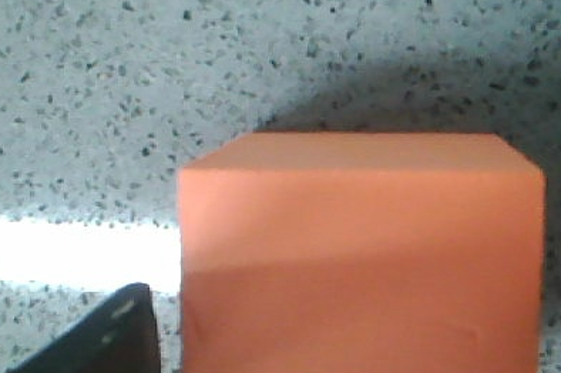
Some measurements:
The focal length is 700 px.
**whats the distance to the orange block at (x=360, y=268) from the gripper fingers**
0.4 inches

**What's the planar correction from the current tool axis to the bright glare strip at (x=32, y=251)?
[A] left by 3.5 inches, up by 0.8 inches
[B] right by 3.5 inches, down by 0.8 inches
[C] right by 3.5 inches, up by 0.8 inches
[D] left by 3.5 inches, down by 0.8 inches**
[D] left by 3.5 inches, down by 0.8 inches

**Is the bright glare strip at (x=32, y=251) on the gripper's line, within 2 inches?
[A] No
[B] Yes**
[A] No

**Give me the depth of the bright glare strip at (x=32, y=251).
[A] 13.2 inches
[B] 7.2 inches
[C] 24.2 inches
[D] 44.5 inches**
[B] 7.2 inches

